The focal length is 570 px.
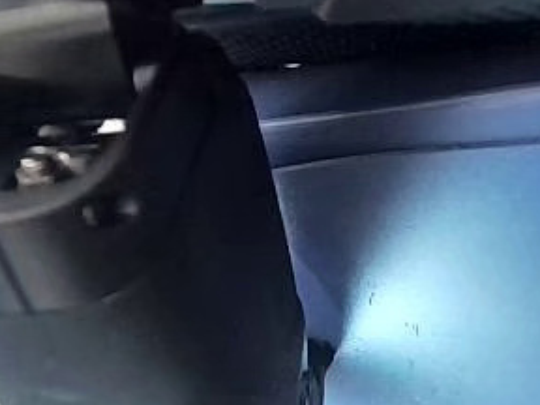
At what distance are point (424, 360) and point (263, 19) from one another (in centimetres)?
6.0

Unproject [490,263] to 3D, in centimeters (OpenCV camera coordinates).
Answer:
(3.1, 0.9, 7.6)

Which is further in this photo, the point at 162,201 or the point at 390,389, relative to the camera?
the point at 390,389

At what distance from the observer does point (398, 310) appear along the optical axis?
89 mm

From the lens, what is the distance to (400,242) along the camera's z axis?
0.266 feet

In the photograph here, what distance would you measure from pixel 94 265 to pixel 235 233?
1.6cm

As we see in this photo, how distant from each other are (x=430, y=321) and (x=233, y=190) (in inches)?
1.71

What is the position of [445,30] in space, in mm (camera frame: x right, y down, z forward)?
(23, -23, 73)

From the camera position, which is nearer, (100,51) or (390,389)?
(100,51)

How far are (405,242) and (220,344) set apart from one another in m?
0.032

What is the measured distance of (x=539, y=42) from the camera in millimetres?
68

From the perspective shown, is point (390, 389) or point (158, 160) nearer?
point (158, 160)

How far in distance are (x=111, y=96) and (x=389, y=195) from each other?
41 mm

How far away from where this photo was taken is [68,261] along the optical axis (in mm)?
52

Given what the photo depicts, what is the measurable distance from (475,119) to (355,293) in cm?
3.6

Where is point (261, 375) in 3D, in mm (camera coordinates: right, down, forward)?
(-1, 22, 71)

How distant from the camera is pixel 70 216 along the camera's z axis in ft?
0.164

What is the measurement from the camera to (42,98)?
0.054 meters

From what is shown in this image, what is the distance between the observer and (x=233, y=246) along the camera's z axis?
2.47 inches

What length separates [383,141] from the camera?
0.075 metres

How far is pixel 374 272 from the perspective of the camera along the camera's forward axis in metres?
0.087
